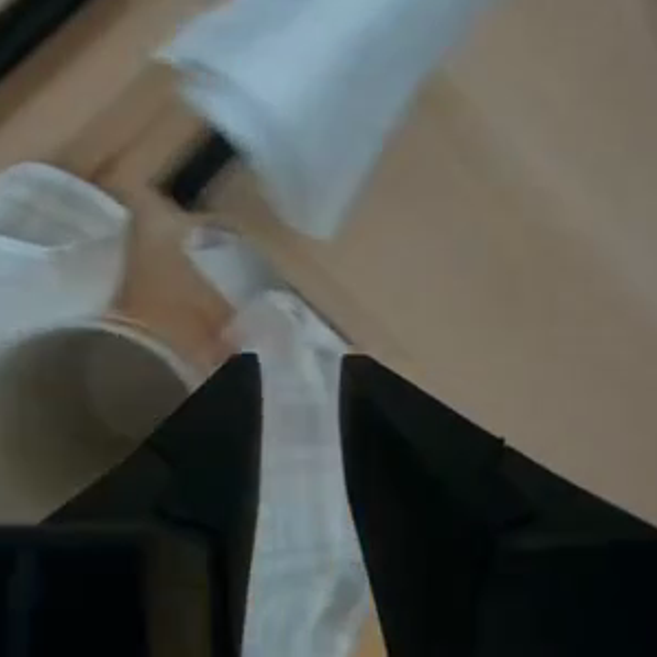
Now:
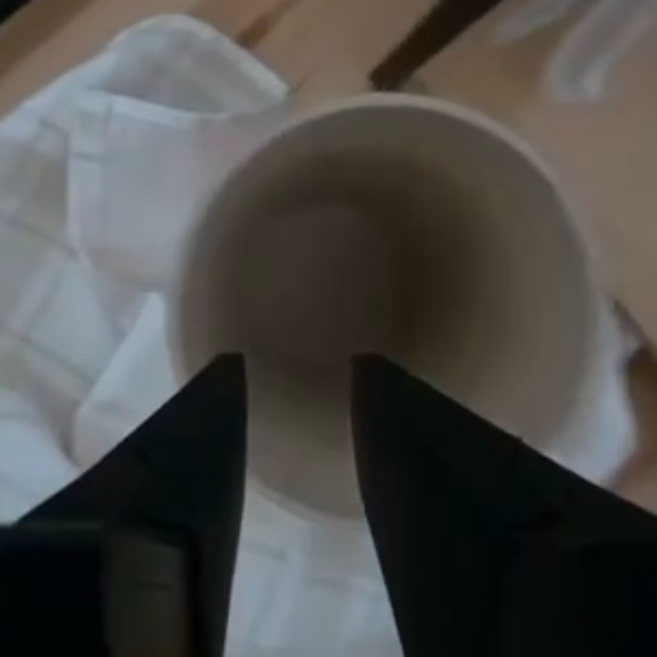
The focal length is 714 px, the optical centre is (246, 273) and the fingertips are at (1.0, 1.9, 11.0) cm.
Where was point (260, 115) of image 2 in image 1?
[109, 238]
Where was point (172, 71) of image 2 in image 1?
[36, 209]
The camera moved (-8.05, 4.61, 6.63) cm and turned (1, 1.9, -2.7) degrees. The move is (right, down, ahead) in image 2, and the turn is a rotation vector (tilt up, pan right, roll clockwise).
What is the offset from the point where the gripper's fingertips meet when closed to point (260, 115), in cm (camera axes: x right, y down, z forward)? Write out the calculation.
Match in image 1: (109, 238)
Lens distortion: small
Corrected for the turn = (109, 238) rotated by (-1, -1.9, 2.7) degrees = (86, 243)
Parallax in x = 86 - 260 = -174 px
Pixels from centre = 86 - 246 = -160 px
Depth = (focal length * move right - pixels from centre * move ahead) / parallax = (714 * (-8.05) - (-160) * 6.63) / (-174) = (-5747.7 - (-1060.8)) / (-174) = -4686.9 / (-174) = 26.9 cm
Right of the camera = (x - centre x) * depth / focal length = (260 - 246) * 26.9 / 714 = 0.5 cm
Down from the camera = (y - centre y) * depth / focal length = (115 - 273) * 26.9 / 714 = -6.0 cm
From the fingertips = (right, down, depth) - fingertips = (0.5, -6.0, 26.9) - (1.0, 1.9, 11.0) = (-0.5, -7.9, 15.9) cm
Between the fingers? no
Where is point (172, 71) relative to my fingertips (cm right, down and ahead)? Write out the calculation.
Match in image 1: (36, 209)
Lens distortion: small
Corrected for the turn = (36, 209) rotated by (-1, -1.9, 2.7) degrees = (13, 210)
Parallax in x = 13 - 172 = -159 px
Pixels from centre = 13 - 246 = -233 px
Depth = (focal length * move right - pixels from centre * move ahead) / parallax = (714 * (-8.05) - (-233) * 6.63) / (-159) = (-5747.7 - (-1544.79)) / (-159) = -4202.91 / (-159) = 26.4 cm
Right of the camera = (x - centre x) * depth / focal length = (172 - 246) * 26.4 / 714 = -2.7 cm
Down from the camera = (y - centre y) * depth / focal length = (71 - 273) * 26.4 / 714 = -7.5 cm
From the fingertips = (right, down, depth) - fingertips = (-2.7, -7.5, 26.4) - (1.0, 1.9, 11.0) = (-3.7, -9.4, 15.4) cm
Between the fingers? no
